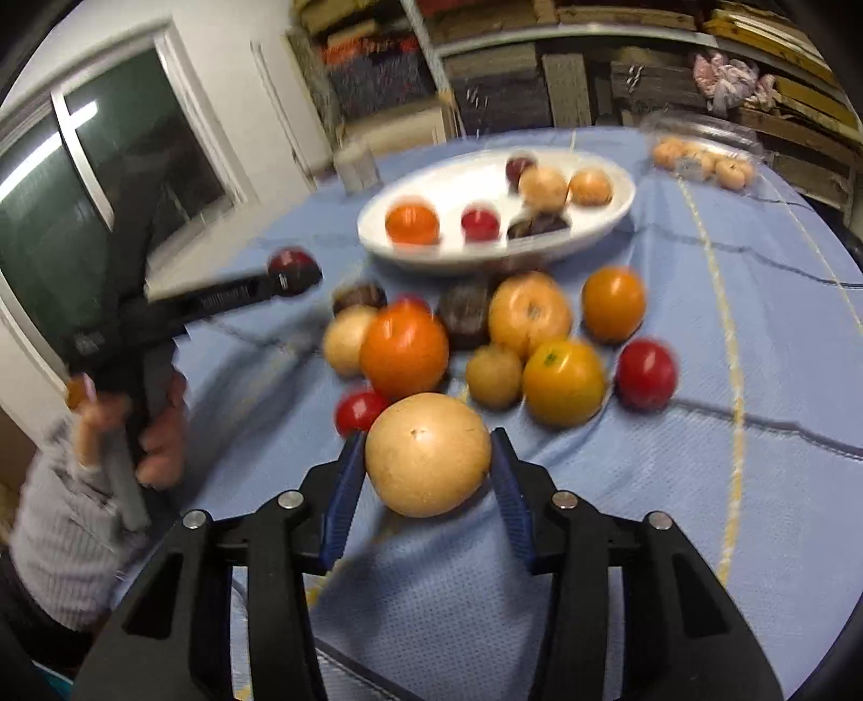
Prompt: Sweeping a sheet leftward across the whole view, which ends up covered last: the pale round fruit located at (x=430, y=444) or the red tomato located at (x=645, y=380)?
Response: The pale round fruit.

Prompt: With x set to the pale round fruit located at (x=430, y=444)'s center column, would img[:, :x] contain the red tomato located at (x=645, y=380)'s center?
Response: No.

